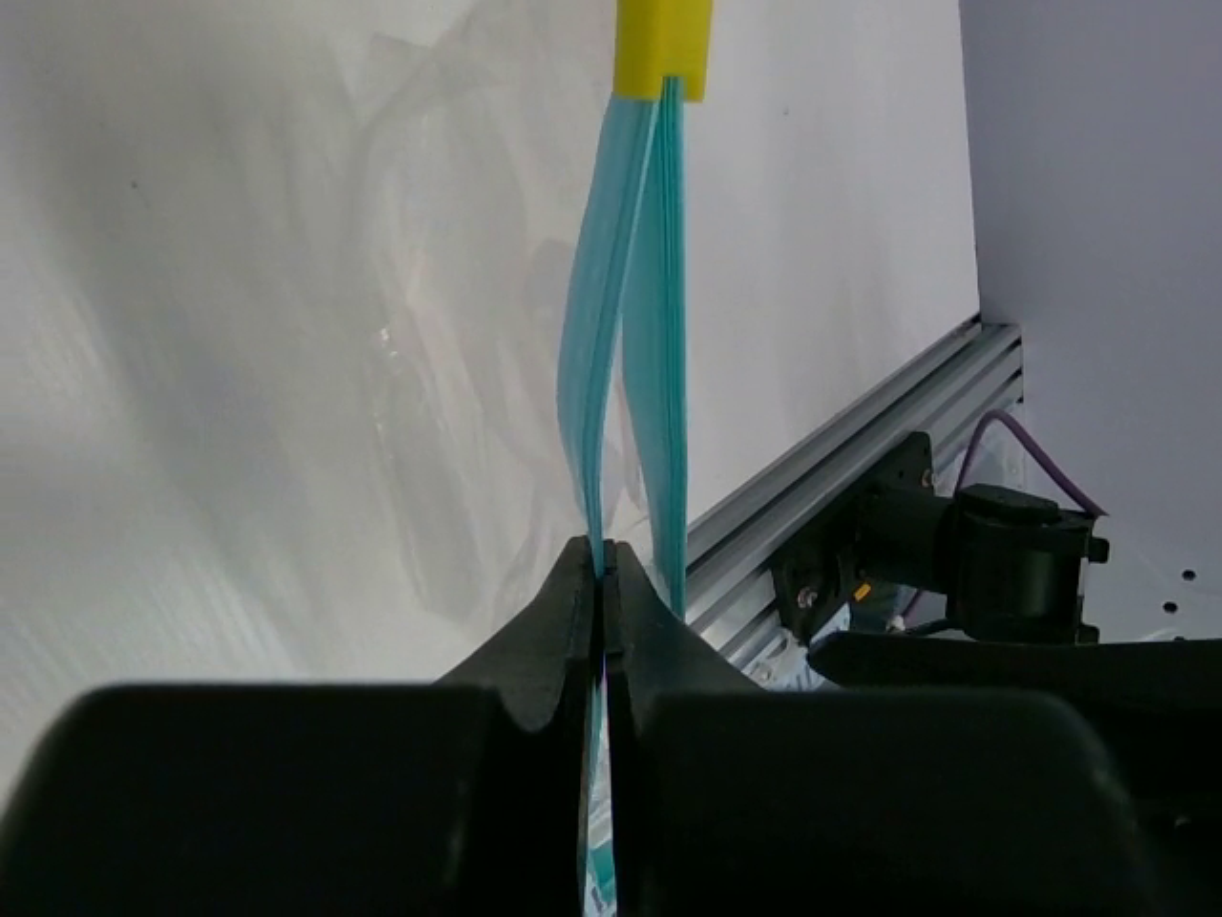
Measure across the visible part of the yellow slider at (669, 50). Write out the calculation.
True span: about 1.3 cm
Opposite edges: (617, 50), (707, 50)
Apparent span = 707 - 617 = 90 px
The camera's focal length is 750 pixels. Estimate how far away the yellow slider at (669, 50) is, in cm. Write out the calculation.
Distance = focal length * true span / apparent span = 750 * 1.3 / 90 = 10.8 cm
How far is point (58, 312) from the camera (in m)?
0.205
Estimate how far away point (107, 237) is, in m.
0.210
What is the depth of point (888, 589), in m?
0.538
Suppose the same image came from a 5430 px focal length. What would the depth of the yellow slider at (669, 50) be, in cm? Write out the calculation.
Distance = focal length * true span / apparent span = 5430 * 1.3 / 90 = 78.4 cm
